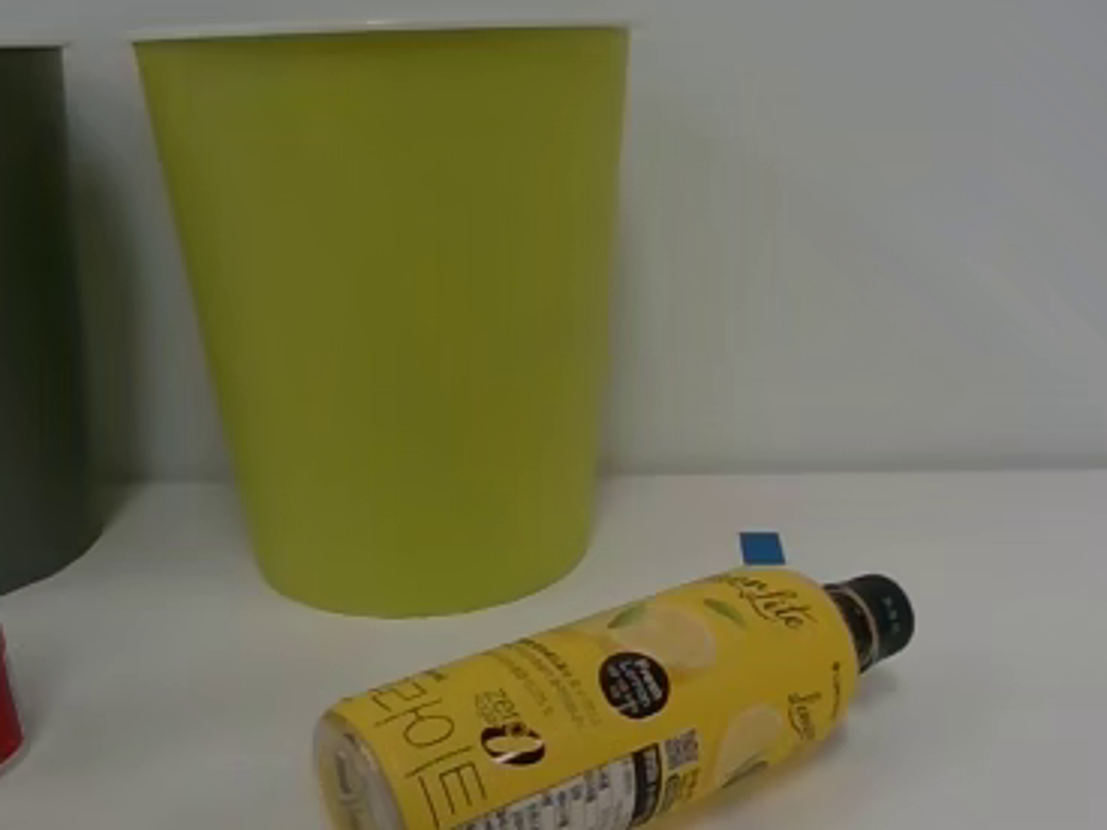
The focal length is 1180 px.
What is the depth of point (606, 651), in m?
0.336
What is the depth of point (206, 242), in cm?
44.9
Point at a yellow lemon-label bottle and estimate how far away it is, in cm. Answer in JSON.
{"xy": [431, 798], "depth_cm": 29.3}
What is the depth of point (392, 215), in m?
0.418
